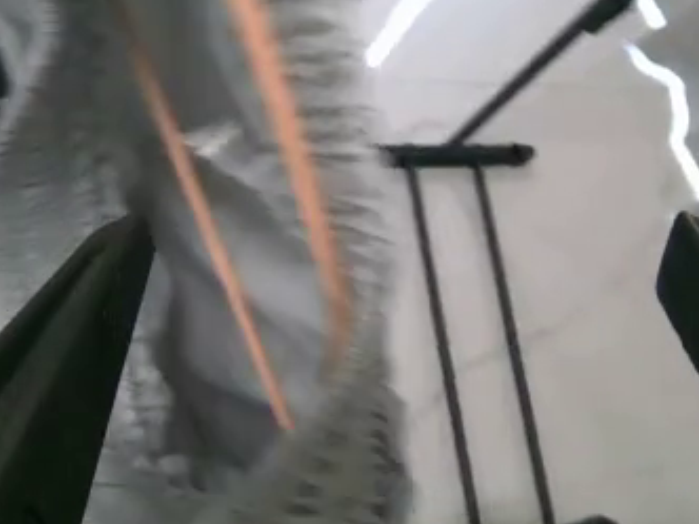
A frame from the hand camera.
Prompt: From where this photo was taken, how far away is the point at <668, 356>? Measure in m. Round it.
Response: Approx. 1.4 meters.

Prompt: How far does the camera sit from the point at <641, 272>? Measure in m. Round it.
Response: Approx. 1.4 meters.

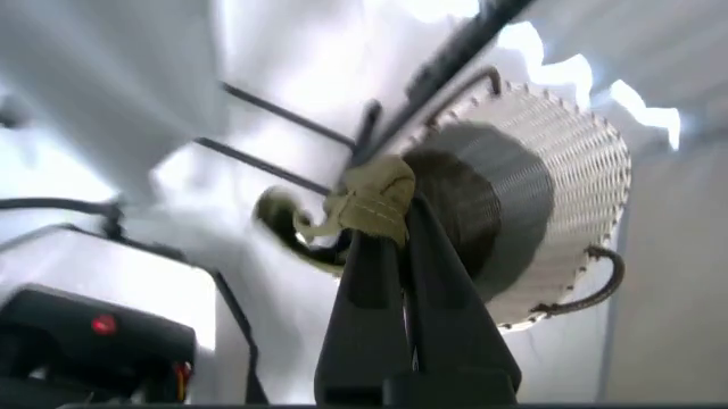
Prompt: From where this photo was taken, how far away is the point at <634, 90>? Measure in m. Round it.
Response: Approx. 1.1 meters.

Prompt: How far does the camera sit from the point at <685, 76>? Measure in m. Round it.
Response: Approx. 1.0 meters.

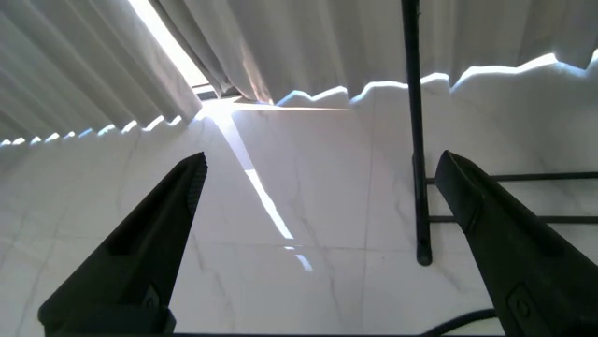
Prompt: From where this photo was taken, how far away is the point at <338, 229>? Measure in m. Round it.
Response: Approx. 1.0 meters.

Prompt: How far does the camera sit from the point at <313, 68>? Measure in m. Round it.
Response: Approx. 1.4 meters.

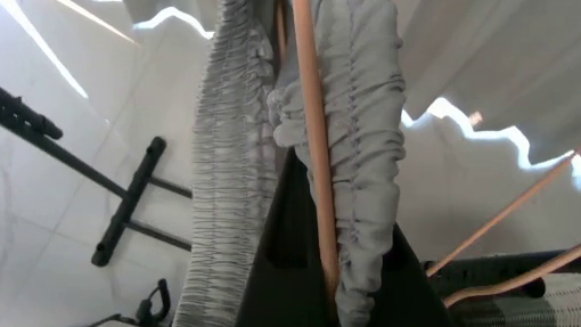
Prompt: From where this photo was taken, how far away is the point at <508, 310>? Measure in m. Round it.
Response: Approx. 0.9 meters.

Prompt: How far does the camera sit from the point at <121, 38>? Measure in m. Round it.
Response: Approx. 1.3 meters.

